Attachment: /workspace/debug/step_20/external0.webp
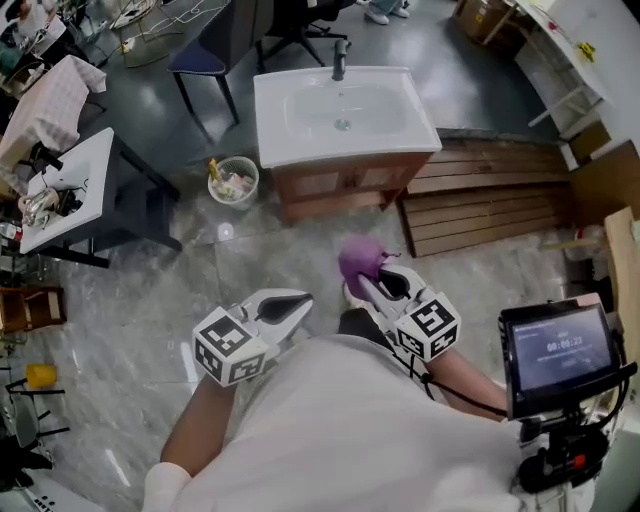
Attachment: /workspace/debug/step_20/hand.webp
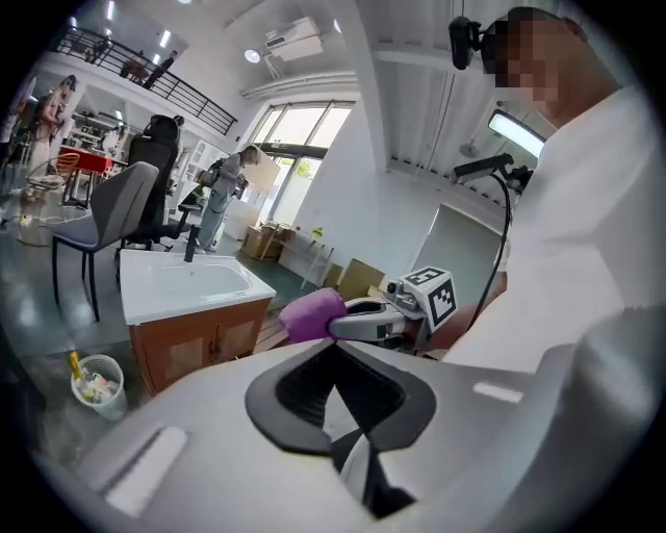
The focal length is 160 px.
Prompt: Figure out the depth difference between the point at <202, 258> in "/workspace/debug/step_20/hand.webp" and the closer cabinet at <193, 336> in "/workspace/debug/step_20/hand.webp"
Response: 0.29 m

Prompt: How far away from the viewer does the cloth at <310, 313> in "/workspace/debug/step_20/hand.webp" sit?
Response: 0.20 m

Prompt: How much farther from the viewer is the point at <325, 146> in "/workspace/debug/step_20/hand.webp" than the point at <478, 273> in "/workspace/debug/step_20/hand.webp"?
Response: 1.15 m

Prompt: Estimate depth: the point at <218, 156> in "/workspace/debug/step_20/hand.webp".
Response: 3.37 m

